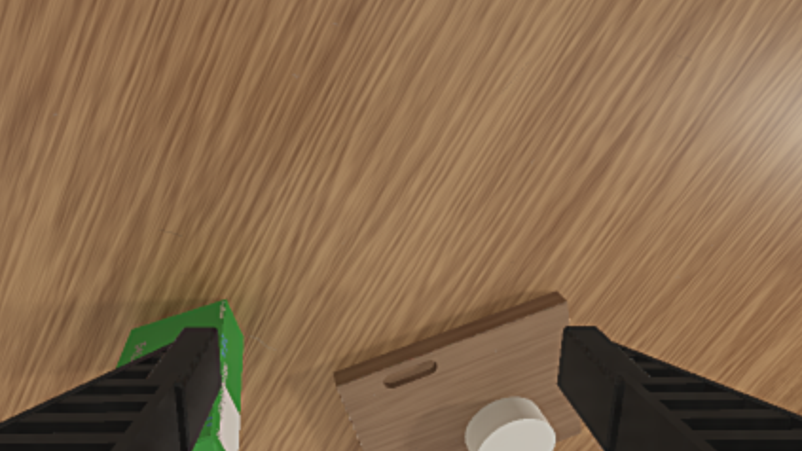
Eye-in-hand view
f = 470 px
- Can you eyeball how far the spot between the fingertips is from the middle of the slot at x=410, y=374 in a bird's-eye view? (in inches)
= 4
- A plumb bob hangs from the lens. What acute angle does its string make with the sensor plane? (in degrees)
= 60
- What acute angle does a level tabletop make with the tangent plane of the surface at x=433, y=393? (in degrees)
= 0
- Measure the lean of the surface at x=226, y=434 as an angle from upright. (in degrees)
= 0
